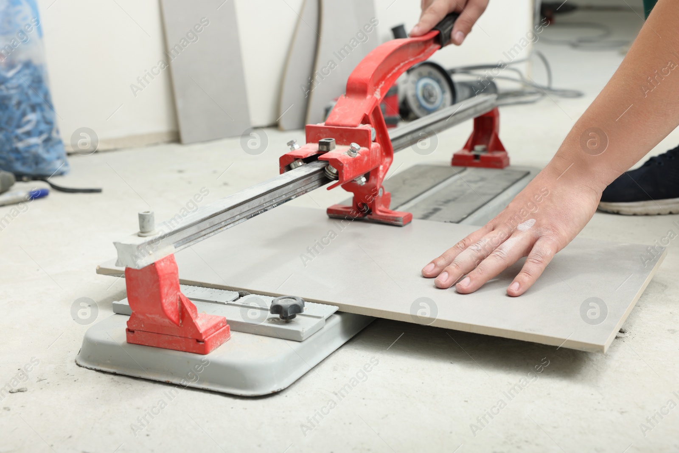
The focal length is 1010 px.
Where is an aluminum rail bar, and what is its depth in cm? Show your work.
Position in the image: (273, 192)
Opposite edges: (116, 263), (494, 97)
Apparent span = √((494 − 116)² + (263 − 97)²) = 413 px
Actual span ≈ 44.7 cm
Depth = focal length × actual span ÷ apparent span = 1010 × 44.7 ÷ 413 = 109.3 cm
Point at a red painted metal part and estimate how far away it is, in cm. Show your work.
Position in the image: (360, 129)
Opposite edges: (341, 217), (392, 39)
Apparent span = √((392 − 341)² + (217 − 39)²) = 185 px
Actual span ≈ 24.9 cm
Depth = focal length × actual span ÷ apparent span = 1010 × 24.9 ÷ 185 = 135.9 cm
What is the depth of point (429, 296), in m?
1.11
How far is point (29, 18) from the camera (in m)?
1.86
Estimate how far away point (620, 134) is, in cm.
112.6
